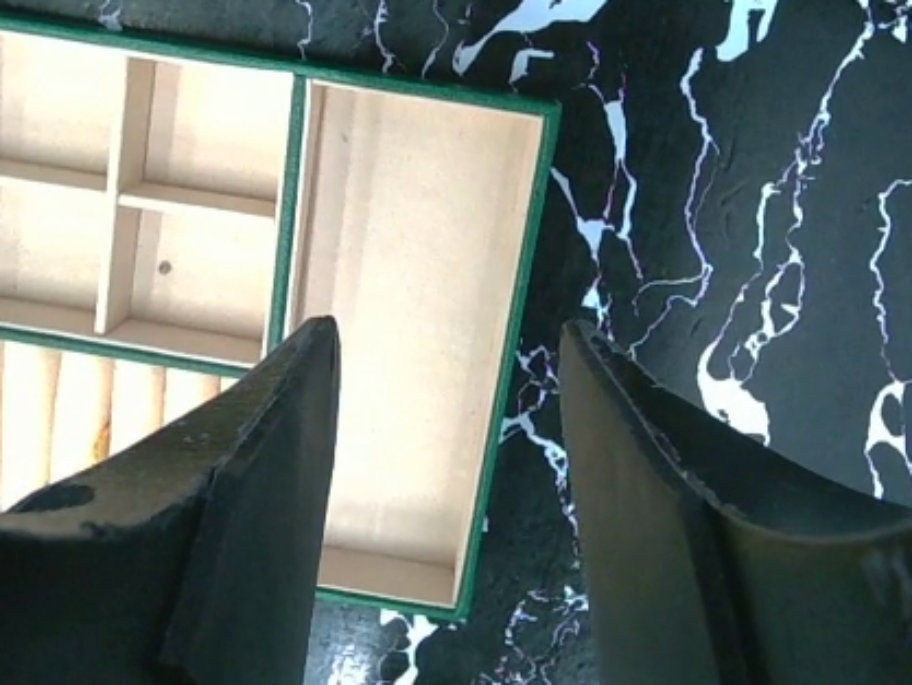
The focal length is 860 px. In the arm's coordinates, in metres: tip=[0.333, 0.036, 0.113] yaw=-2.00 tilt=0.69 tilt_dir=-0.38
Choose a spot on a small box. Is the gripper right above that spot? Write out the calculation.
Small box: at (22, 265)
Spot straight below the gripper: (464, 231)
Error right in the image ≈ -0.132 m
Error up in the image ≈ -0.011 m
Image right, in the arm's axes = (cos(yaw), sin(yaw)) = (cos(-2.00), sin(-2.00)) = (-0.416, -0.909)
Image up, in the arm's axes = (-sin(yaw), cos(yaw)) = (0.909, -0.416)
Move = error right × image right + error up × image up = -0.132 × (-0.416, -0.909) + (-0.011) × (0.909, -0.416) = (0.045, 0.125) m
Goal = tip + move = (0.333, 0.036) + (0.045, 0.125) = (0.378, 0.161) m
Distance to move = √(0.045² + 0.125²) = 0.133 m
Lined up (within 0.02 m)? 0.133 ≥ 0.02, so no
